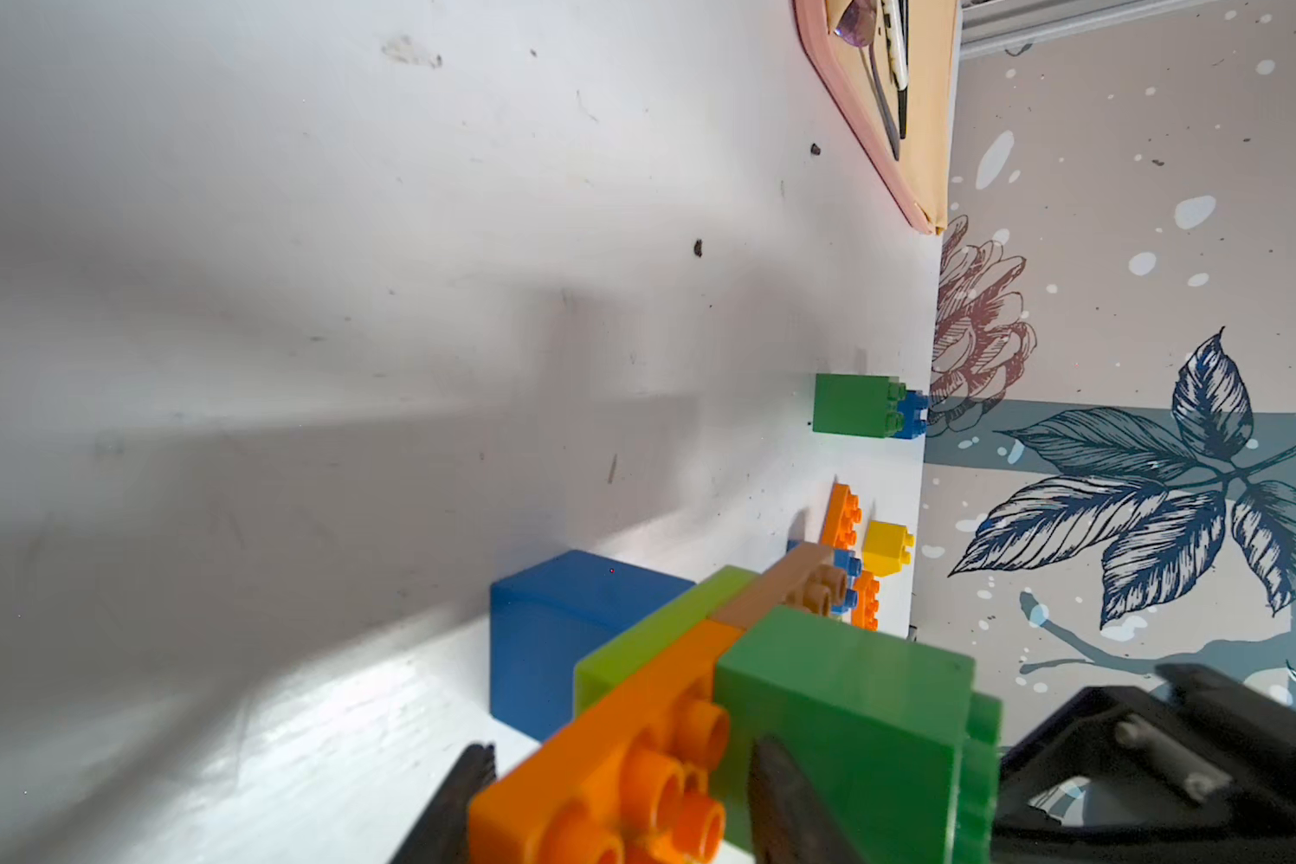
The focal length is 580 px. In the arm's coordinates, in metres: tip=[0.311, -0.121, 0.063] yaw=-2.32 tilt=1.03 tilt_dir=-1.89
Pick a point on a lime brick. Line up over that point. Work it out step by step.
Lime brick: at (644, 641)
Spot straight below the gripper: (619, 764)
Error right in the picture ≈ 0.015 m
Error up in the picture ≈ 0.013 m
Picture right, in the arm's axes = (cos(yaw), sin(yaw)) = (cos(-2.32), sin(-2.32)) = (-0.681, -0.732)
Picture up, in the arm's axes = (-sin(yaw), cos(yaw)) = (0.732, -0.681)
Move = error right · picture right + error up · picture up = 0.015 · (-0.681, -0.732) + 0.013 · (0.732, -0.681) = (-0.001, -0.020) m
New position = tip + move = (0.311, -0.121) + (-0.001, -0.020) = (0.310, -0.141) m
Distance to move = √((-0.001)² + (-0.020)²) = 0.02002 m
Already lined up (within 0.02 m)? 0.02002 ≥ 0.02, so no
